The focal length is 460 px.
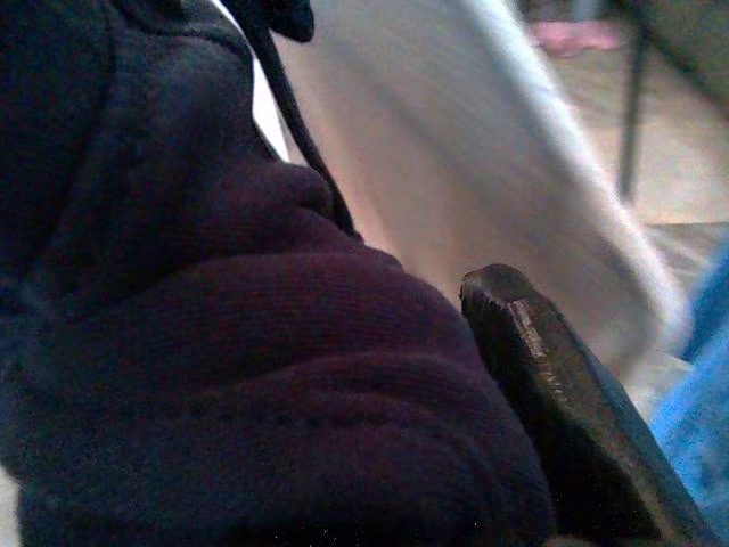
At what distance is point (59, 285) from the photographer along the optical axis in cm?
6.1

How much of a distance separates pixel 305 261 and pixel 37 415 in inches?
1.67

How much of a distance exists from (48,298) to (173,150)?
0.026 meters

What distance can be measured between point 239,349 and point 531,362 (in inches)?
1.61

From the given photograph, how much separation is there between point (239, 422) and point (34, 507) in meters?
0.031

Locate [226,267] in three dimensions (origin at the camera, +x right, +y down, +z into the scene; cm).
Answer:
(-1.8, 0.0, 6.1)

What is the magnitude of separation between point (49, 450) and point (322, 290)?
4.2 centimetres

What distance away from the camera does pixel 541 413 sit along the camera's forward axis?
0.064m

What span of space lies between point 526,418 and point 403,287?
25mm

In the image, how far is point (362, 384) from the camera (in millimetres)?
57

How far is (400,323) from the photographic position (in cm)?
6.3

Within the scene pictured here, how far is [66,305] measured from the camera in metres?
0.062

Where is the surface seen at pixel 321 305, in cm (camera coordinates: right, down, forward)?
(-0.6, 0.5, 6.0)

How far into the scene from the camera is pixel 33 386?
64 mm

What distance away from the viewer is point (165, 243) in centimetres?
6.2

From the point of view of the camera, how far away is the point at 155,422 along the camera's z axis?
2.31 inches

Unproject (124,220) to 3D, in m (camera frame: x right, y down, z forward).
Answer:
(-0.031, -0.006, 0.059)

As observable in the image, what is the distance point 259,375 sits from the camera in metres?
0.059
